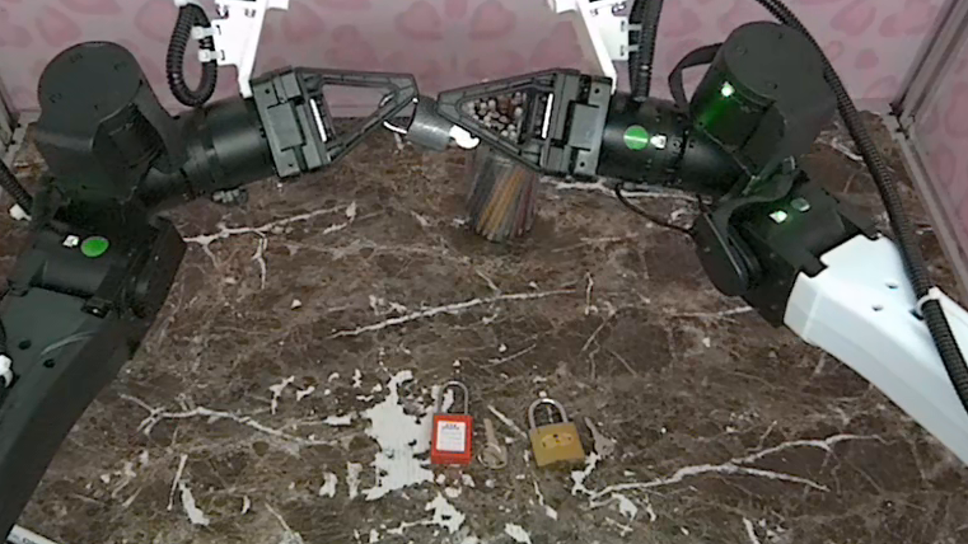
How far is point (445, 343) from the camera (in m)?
1.015
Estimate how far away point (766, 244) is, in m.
0.559
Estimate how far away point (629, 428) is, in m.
0.950
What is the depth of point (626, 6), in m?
0.615
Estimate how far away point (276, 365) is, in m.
0.998
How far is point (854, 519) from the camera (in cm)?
89.0
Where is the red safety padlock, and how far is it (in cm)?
(454, 439), 92.5 cm
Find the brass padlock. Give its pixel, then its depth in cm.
(556, 441), 92.9 cm
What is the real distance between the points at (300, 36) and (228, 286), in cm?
32.7
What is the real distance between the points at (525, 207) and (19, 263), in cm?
64.2
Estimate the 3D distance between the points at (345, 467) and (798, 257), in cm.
52.8
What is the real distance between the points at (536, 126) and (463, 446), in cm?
43.5
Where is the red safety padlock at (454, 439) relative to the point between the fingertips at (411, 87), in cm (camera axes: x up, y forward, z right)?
-30.9, 30.3, 4.3
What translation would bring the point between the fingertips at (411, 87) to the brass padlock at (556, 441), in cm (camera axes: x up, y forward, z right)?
-31.2, 30.7, 14.3
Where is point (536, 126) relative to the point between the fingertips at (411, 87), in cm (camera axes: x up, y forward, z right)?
-2.8, -2.7, 7.8
